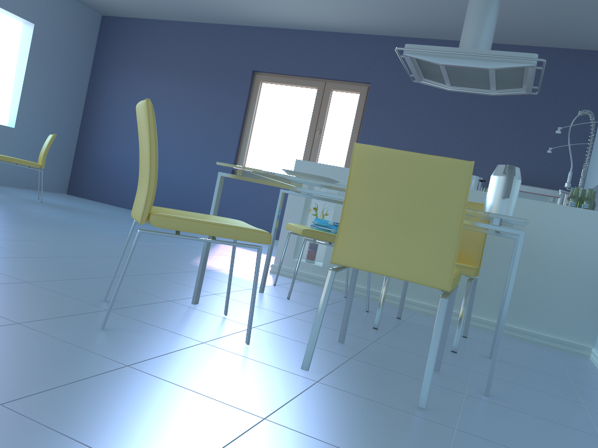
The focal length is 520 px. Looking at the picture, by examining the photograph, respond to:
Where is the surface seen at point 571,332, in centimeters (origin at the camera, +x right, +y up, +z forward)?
(151, -60, 287)

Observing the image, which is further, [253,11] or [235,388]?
[253,11]

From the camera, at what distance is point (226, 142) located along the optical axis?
6.26 m

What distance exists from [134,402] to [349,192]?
827mm

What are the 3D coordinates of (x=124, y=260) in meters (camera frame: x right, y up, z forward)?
(-0.95, -0.20, 2.82)

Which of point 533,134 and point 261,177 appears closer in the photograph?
point 261,177

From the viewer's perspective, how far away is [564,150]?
491 cm

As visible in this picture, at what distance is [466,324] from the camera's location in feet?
8.70

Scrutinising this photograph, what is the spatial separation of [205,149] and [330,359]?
4.99 m

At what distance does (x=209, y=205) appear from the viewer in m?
6.31

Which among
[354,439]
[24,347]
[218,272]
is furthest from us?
[218,272]

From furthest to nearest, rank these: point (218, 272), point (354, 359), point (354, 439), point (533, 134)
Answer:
point (533, 134), point (218, 272), point (354, 359), point (354, 439)

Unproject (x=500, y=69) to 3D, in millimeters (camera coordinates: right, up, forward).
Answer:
(1250, 957, 3209)

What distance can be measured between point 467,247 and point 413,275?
126 cm

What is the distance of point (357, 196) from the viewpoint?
1541mm

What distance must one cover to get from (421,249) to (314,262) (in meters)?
2.03

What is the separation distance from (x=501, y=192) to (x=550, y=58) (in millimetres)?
3686

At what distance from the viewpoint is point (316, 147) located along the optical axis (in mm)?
5881

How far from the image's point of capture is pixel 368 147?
1.50 meters

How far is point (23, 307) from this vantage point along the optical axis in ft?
5.23

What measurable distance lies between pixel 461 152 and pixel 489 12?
2.06 meters

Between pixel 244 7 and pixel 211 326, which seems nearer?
pixel 211 326

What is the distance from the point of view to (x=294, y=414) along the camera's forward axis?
1.21 m
